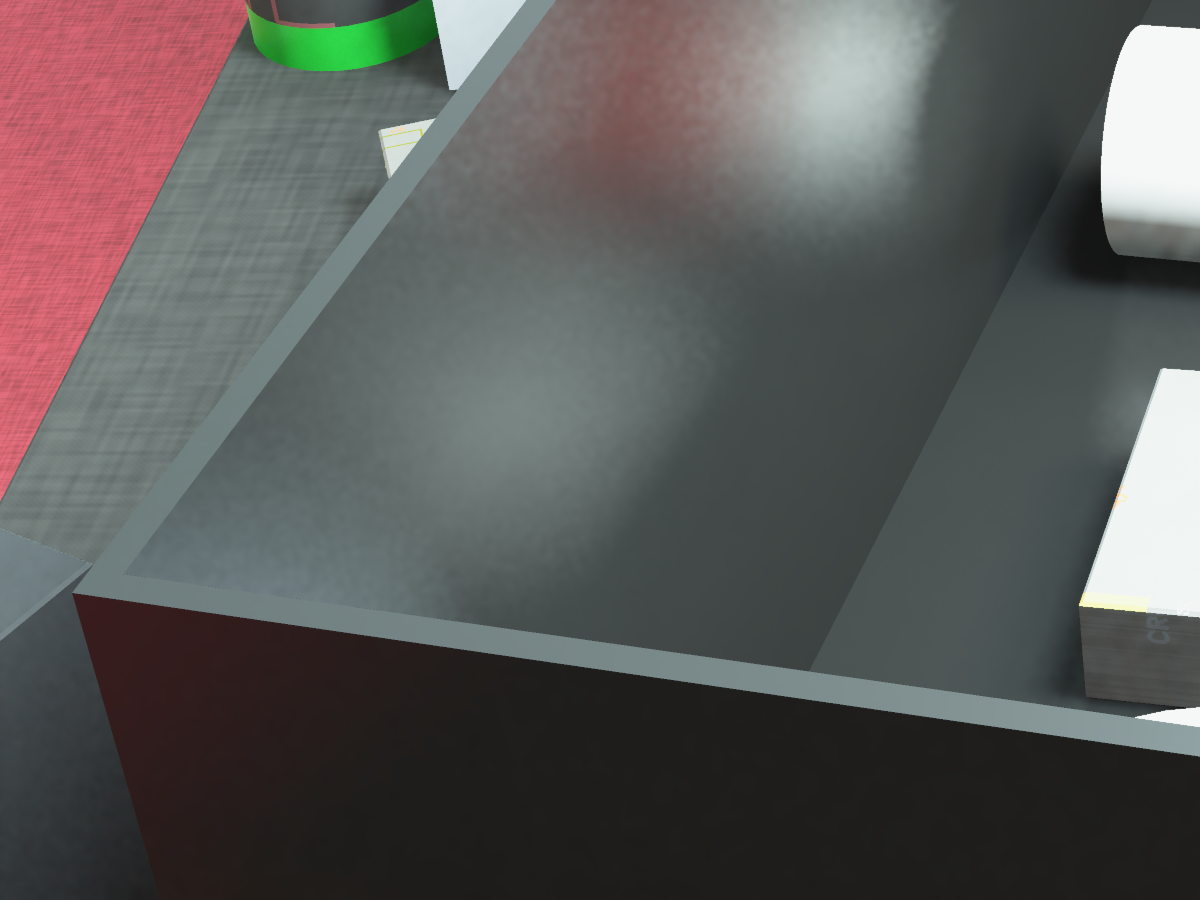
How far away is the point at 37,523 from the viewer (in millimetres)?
923

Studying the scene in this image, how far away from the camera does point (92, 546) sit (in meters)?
0.912

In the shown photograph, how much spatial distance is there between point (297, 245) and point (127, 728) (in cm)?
48.7

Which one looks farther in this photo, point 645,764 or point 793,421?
point 793,421

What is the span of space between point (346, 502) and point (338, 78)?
1.683 feet

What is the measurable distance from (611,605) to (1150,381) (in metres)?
0.240

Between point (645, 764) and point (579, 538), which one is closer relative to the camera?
point (645, 764)

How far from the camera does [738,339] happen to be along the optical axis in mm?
759

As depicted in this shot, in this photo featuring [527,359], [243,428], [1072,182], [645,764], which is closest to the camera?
[645,764]

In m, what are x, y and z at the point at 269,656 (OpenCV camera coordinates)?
(-0.048, 0.030, 0.517)

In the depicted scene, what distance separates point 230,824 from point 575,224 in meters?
0.169

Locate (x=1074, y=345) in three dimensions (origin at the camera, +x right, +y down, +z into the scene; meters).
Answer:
(0.121, -0.027, 0.917)

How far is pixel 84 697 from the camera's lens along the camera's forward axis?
749 mm

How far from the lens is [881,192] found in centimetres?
83.7

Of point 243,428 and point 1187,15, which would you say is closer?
point 243,428

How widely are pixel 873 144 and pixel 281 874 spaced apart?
0.332 meters

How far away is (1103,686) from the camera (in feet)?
2.630

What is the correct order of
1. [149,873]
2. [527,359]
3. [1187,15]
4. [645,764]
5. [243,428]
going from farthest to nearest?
[1187,15] > [149,873] > [527,359] > [243,428] > [645,764]

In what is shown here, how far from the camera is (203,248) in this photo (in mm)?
1021

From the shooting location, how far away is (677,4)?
705mm

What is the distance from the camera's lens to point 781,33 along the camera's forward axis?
76.2 cm

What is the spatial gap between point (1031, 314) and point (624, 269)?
0.852 feet

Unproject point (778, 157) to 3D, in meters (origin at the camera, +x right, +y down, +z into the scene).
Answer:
(0.038, -0.063, 0.769)
